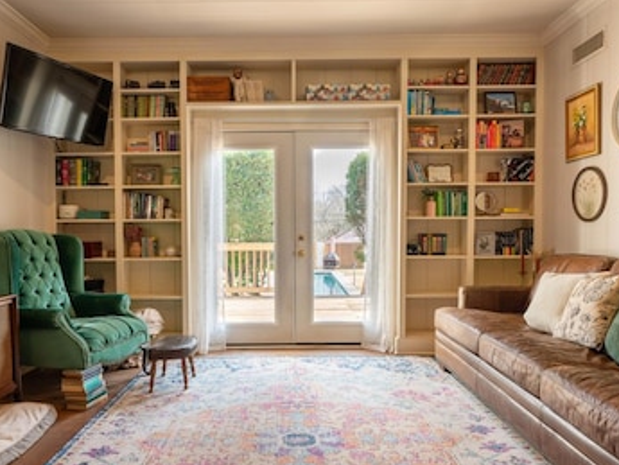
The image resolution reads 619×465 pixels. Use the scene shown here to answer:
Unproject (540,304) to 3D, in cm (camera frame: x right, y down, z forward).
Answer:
(148, 46, 310)

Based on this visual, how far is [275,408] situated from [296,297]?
164 centimetres

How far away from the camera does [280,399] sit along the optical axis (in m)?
3.09

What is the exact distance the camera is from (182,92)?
13.8ft

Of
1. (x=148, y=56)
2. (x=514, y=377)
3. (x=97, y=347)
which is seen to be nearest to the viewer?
(x=514, y=377)

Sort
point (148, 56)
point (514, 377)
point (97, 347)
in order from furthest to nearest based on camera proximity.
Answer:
point (148, 56) → point (97, 347) → point (514, 377)

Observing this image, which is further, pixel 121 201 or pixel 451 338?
pixel 121 201

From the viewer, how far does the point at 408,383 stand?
11.3 ft

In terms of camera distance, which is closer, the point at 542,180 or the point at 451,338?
the point at 451,338

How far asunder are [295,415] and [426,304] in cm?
221

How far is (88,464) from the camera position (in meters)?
2.25

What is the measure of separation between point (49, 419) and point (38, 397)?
50 cm

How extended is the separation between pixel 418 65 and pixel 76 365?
12.2 ft

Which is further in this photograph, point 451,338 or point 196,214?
point 196,214

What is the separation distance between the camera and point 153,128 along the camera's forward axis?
447 centimetres

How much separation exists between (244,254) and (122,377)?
1516mm

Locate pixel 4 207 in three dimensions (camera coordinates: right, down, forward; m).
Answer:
(-2.29, -0.19, 3.56)

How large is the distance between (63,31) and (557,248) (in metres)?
4.52

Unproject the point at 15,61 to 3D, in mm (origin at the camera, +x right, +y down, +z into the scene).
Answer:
(-1945, -1121, 3162)

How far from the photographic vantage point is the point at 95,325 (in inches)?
124

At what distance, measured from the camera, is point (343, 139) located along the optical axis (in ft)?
14.6

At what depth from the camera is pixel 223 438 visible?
2.52 meters

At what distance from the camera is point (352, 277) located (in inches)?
178
